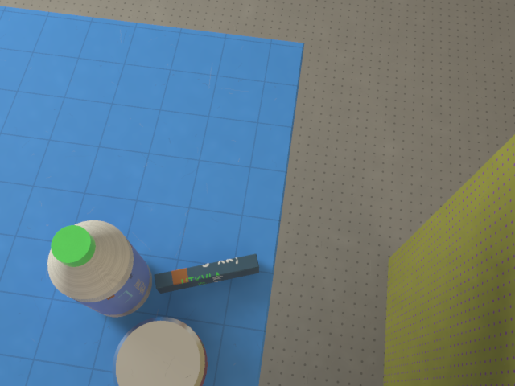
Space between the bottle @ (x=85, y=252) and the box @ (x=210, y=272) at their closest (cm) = 0.7
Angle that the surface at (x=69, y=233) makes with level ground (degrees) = 0
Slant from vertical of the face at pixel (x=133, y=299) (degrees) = 0
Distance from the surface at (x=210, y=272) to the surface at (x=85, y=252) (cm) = 14.6
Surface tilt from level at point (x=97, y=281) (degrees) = 53
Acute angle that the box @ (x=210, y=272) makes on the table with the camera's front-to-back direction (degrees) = 77
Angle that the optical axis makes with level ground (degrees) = 67
